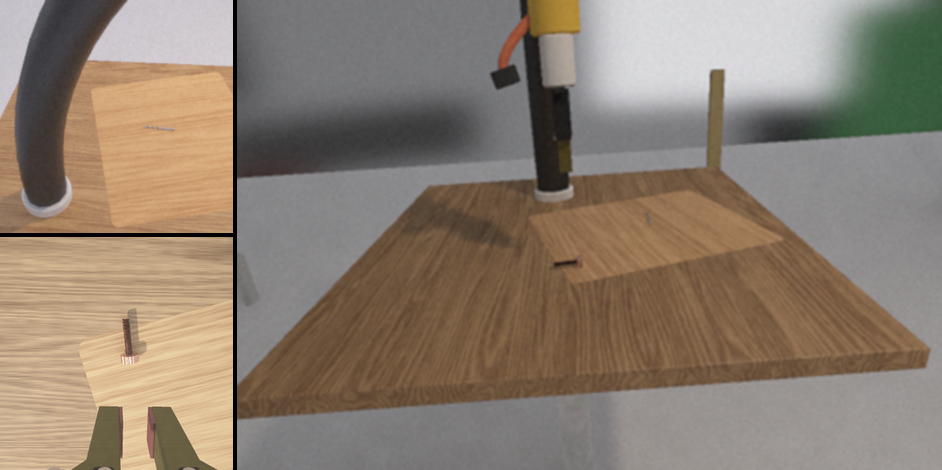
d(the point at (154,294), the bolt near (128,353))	6.5 centimetres
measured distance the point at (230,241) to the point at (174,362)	13.1 centimetres
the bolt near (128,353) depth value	27.6 centimetres
